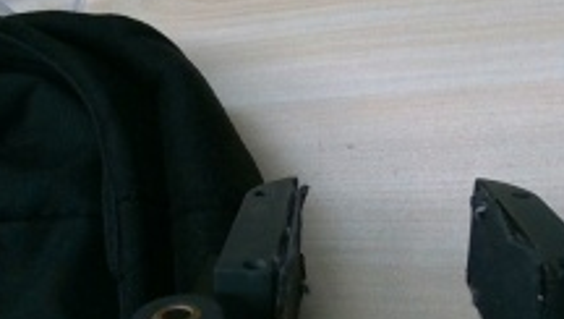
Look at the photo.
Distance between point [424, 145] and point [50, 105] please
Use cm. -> 11.0 centimeters.
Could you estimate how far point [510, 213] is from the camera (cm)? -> 8.5 centimeters.
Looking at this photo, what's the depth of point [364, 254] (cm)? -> 16.6 centimeters.
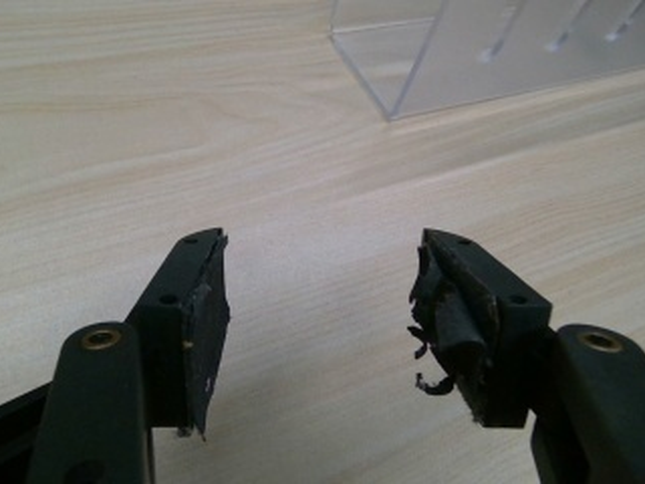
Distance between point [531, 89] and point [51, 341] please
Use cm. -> 25.0 centimeters.
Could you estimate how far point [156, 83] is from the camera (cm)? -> 19.2 centimeters.
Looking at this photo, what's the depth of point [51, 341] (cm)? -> 13.0 centimeters.
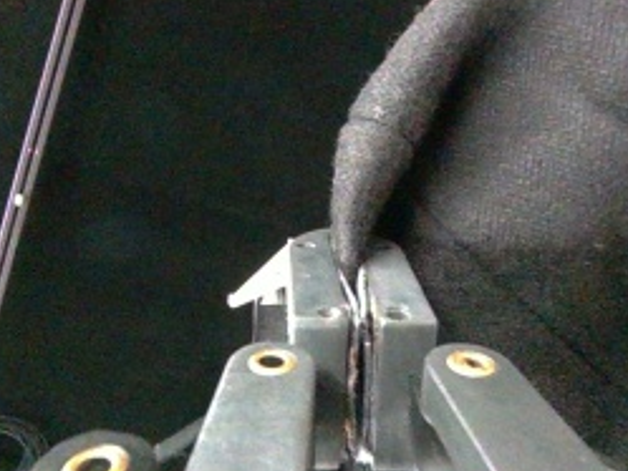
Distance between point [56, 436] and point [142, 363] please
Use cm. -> 27.9 centimeters.
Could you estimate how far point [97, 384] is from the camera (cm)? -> 134.3 centimeters.
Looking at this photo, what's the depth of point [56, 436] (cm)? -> 134.2 centimeters.
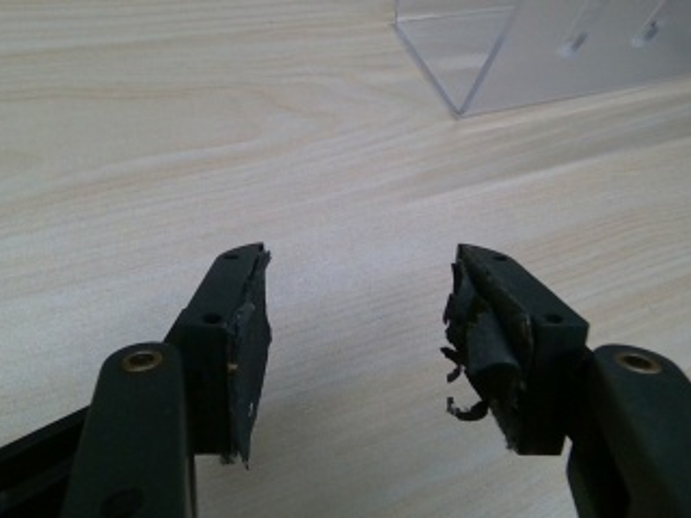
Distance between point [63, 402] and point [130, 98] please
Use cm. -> 11.6 centimeters.
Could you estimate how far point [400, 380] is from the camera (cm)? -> 14.4 centimeters.
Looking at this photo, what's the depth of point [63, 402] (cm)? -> 12.3 centimeters.
